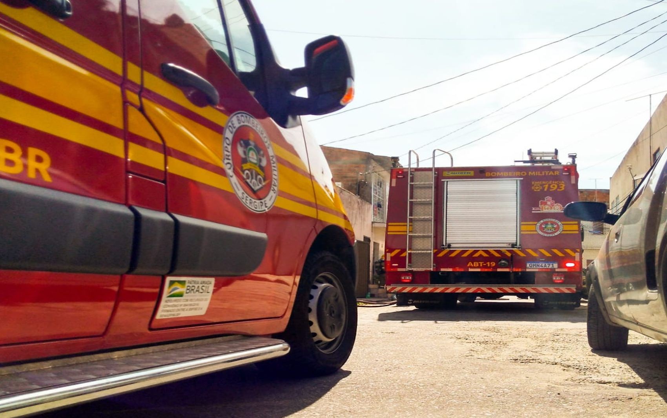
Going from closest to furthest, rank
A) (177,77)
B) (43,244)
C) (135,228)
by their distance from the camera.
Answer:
(43,244)
(135,228)
(177,77)

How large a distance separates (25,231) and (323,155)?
9.56 feet

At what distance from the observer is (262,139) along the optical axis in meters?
3.11

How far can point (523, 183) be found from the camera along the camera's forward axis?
11.1 metres

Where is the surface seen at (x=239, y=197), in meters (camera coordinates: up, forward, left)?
(0.05, 2.77, 0.40)

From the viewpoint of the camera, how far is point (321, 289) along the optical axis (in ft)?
12.6

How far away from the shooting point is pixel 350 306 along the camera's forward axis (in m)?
4.22

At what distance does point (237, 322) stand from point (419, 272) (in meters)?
8.40

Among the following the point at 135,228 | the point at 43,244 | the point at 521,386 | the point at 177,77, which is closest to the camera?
the point at 43,244

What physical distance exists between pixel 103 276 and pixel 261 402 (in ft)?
4.99

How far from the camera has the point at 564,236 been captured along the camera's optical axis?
35.3 ft

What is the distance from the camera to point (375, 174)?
31.3 m

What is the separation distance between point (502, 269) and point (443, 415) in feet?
26.6

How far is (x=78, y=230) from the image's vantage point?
1851mm

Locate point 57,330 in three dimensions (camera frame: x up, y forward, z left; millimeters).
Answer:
(-351, 1870, 797)

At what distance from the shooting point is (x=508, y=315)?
397 inches

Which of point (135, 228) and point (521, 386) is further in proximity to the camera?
point (521, 386)

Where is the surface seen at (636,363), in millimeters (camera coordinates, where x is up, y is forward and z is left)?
(-1099, 4625, -2164)

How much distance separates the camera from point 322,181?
4.02 meters

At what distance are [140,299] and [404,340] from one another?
4.25m

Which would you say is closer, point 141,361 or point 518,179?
point 141,361

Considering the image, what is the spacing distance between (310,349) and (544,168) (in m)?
8.34
